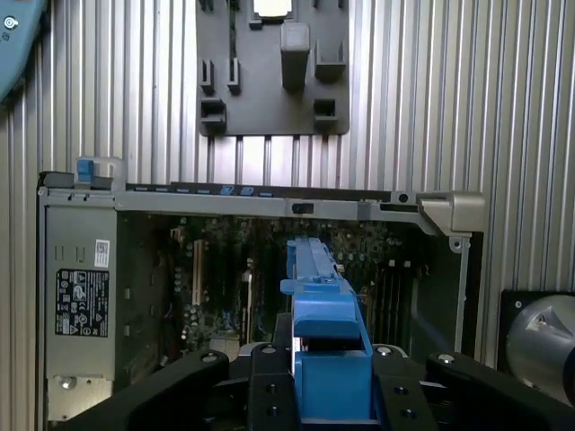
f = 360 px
pixel 367,186 camera range: 19.3 inches.
pixel 554,259 camera range: 19.8 inches.
pixel 402,201 camera range: 13.7 inches.
pixel 444,98 camera range: 19.1 inches.
pixel 66,194 camera range: 12.8 inches.
pixel 470,331 camera range: 13.4 inches.
measured depth of pixel 286,75: 16.8 inches.
